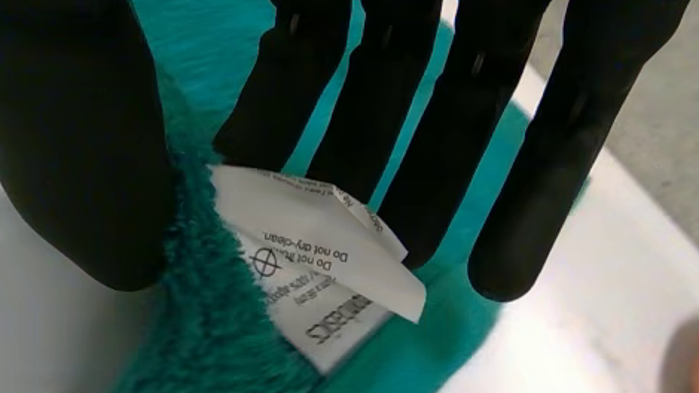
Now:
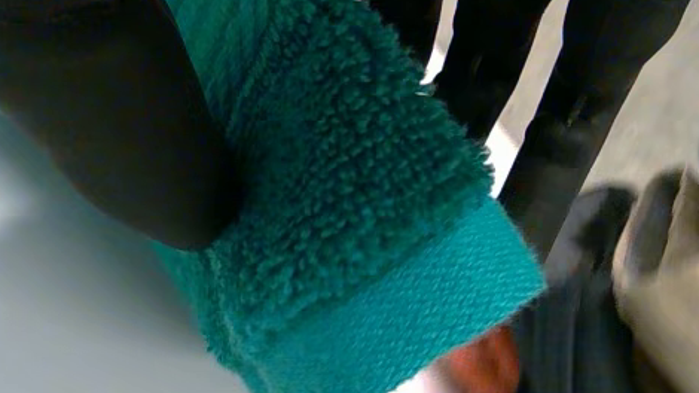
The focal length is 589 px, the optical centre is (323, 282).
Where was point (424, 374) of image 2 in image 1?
out of view
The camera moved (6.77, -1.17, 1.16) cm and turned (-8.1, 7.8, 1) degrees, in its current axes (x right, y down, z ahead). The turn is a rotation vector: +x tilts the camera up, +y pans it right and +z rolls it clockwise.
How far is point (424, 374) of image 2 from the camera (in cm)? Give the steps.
In image 1: out of view, so can't triangulate
Depth by eye ≈ 25.5 cm
